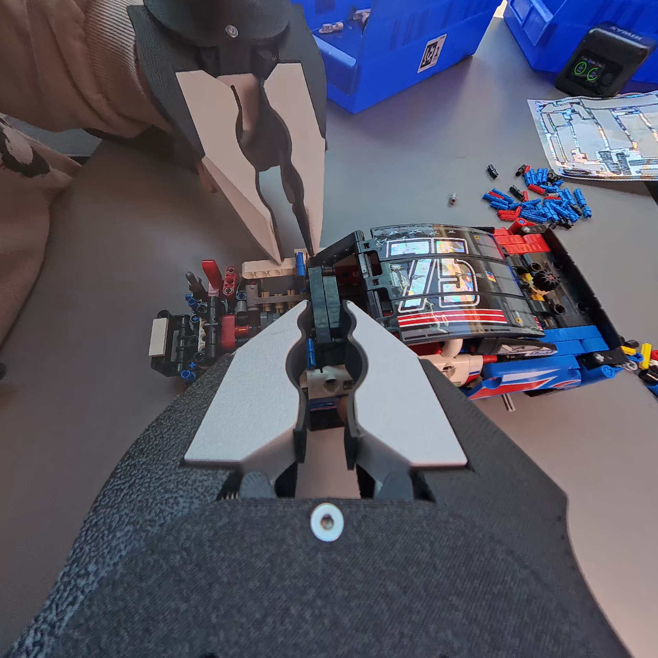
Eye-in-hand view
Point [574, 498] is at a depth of 167 mm.
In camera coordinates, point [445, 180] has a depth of 287 mm.
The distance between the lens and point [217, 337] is 171 mm.
